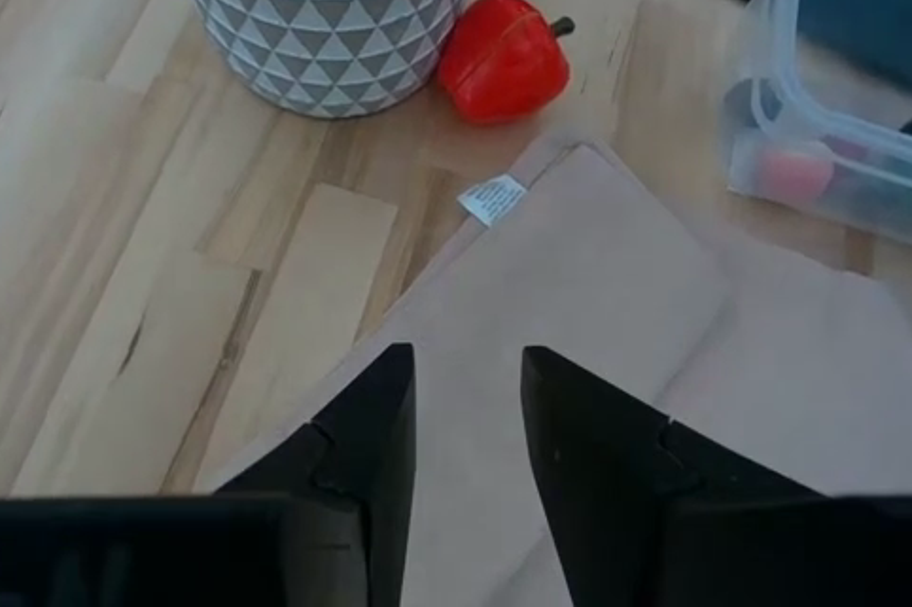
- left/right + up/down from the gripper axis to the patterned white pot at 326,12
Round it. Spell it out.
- left two inches; up three inches
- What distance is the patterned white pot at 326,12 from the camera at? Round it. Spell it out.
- nine inches
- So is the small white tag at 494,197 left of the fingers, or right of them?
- right
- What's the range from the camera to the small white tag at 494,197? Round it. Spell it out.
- eleven inches
